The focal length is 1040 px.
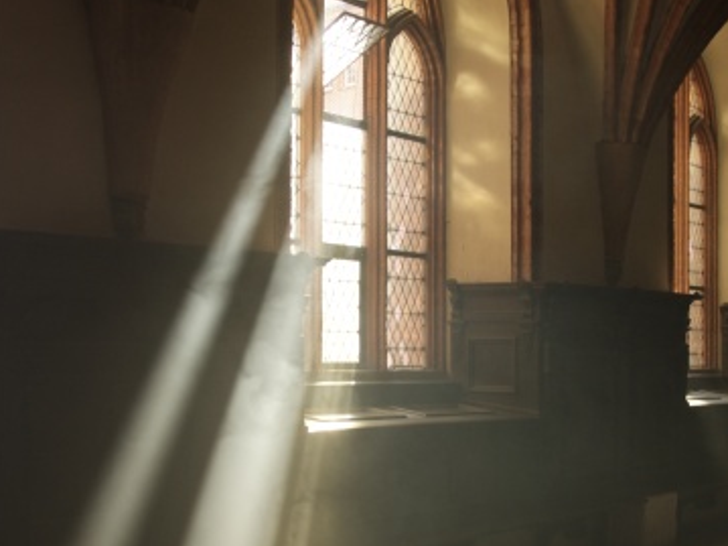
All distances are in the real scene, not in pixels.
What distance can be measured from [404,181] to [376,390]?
1812 millimetres

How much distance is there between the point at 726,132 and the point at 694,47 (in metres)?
3.23

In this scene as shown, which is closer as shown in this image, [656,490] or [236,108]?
[236,108]

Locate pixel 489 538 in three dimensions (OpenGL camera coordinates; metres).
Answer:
(0.95, -2.01, -7.73)

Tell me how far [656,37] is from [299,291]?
14.6 feet

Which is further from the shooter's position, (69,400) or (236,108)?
(236,108)

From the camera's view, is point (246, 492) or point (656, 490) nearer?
point (246, 492)

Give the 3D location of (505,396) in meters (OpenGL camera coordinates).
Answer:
(1.14, -0.99, -8.26)

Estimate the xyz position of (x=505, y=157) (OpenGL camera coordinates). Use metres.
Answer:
(1.15, 0.93, -8.45)

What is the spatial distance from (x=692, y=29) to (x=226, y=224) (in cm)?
495

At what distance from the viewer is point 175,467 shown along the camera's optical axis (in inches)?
215

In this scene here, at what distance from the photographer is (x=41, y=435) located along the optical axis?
4980 millimetres

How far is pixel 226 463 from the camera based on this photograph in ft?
18.6

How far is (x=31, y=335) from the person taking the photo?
4960 mm

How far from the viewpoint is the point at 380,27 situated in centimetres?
814

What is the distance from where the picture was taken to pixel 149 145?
5.42 meters

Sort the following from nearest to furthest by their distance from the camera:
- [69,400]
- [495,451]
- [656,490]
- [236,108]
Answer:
[69,400] → [236,108] → [495,451] → [656,490]

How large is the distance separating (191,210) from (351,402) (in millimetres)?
2470

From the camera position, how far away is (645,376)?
915cm

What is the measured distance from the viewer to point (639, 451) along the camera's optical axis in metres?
9.05

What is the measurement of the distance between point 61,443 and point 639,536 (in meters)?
5.63

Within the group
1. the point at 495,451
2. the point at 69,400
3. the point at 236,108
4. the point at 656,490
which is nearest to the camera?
the point at 69,400

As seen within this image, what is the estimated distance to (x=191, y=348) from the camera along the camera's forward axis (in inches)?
219
